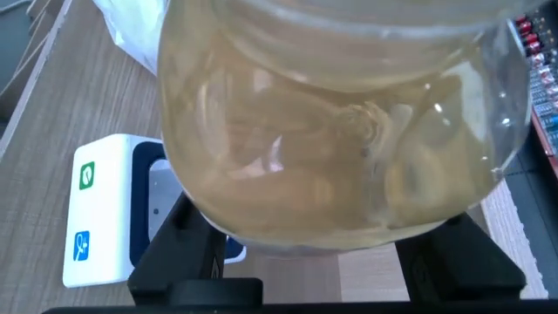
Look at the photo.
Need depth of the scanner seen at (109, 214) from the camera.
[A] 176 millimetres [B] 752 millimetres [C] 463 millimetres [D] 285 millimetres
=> [A]
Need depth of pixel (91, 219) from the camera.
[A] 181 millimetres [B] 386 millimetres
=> [A]
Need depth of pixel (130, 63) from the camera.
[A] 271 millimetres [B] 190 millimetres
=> [A]
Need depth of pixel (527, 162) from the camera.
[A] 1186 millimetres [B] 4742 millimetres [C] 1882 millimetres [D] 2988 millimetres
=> [A]
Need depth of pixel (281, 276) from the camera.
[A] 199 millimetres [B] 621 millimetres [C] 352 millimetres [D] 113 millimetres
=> [C]
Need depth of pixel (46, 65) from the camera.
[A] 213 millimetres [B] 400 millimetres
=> [A]
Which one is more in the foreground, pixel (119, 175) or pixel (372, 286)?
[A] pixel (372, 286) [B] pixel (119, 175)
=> [B]
